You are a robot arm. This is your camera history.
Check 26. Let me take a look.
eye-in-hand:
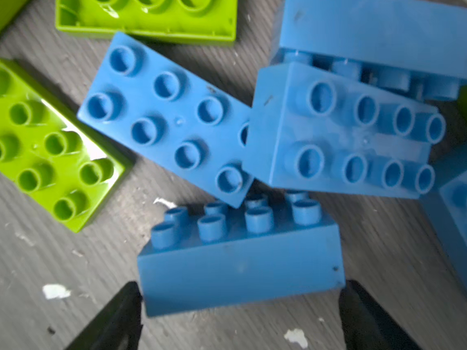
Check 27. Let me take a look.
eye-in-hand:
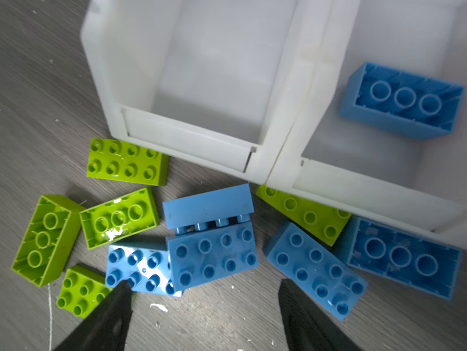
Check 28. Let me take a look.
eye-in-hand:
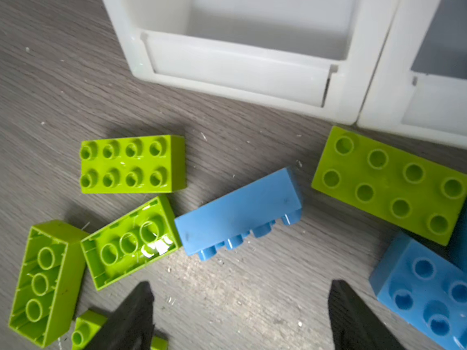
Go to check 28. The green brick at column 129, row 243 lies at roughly 0.175 m from the camera.
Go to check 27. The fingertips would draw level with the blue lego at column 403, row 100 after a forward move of 0.083 m.
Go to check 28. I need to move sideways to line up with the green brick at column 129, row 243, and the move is 0.071 m to the left.
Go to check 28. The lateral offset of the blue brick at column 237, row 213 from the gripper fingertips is 0.002 m to the left.
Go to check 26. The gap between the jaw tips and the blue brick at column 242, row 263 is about 0.017 m.
